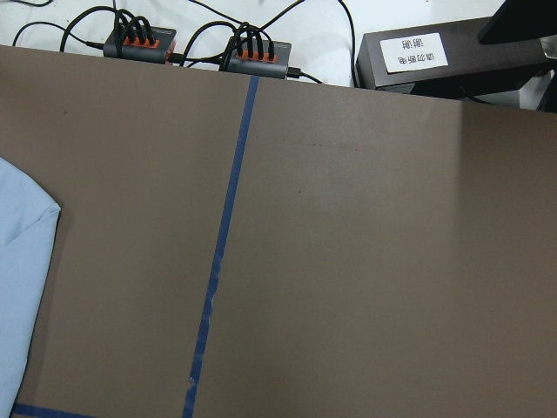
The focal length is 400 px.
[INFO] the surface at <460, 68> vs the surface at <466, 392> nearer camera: The surface at <466, 392>.
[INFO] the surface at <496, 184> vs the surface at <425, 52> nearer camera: The surface at <496, 184>.
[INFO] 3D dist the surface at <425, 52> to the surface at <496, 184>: 200 millimeters.
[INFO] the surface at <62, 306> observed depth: 427 millimeters.
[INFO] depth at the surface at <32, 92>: 487 millimeters.
